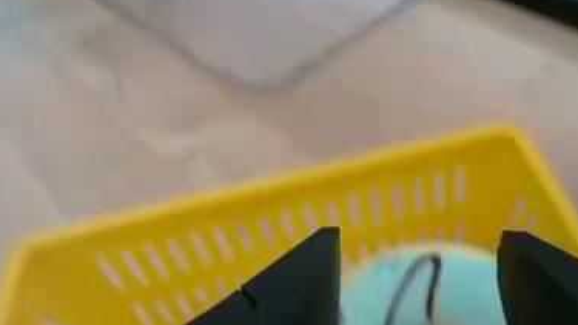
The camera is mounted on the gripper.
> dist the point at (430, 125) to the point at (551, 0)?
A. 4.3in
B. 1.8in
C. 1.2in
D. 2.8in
A. 4.3in
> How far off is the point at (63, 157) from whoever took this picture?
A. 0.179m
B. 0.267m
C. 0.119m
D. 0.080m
B. 0.267m
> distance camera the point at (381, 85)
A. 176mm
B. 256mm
B. 256mm
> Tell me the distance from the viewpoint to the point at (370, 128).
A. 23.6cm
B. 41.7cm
A. 23.6cm
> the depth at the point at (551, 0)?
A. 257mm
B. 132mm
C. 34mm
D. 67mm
A. 257mm
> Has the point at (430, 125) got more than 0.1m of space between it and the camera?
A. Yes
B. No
A. Yes
